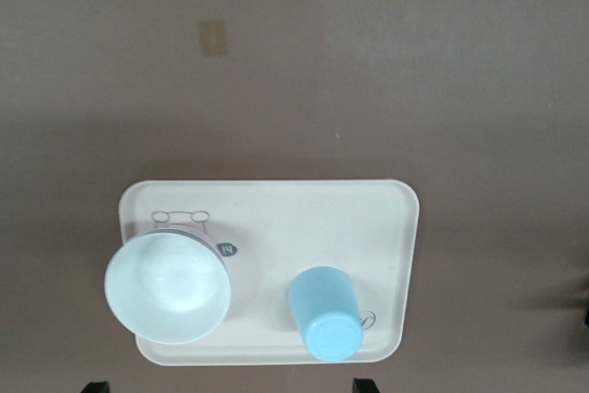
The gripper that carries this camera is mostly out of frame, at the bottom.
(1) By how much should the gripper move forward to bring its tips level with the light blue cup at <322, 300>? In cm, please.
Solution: about 22.7 cm
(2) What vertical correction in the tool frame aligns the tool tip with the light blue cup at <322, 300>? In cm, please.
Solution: 2.1 cm down
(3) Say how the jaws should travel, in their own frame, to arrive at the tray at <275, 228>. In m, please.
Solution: 0.027 m to the right, 0.044 m up and 0.269 m forward
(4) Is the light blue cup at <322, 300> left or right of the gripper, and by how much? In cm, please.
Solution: 7.1 cm to the right
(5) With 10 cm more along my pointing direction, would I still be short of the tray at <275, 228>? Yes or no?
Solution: yes
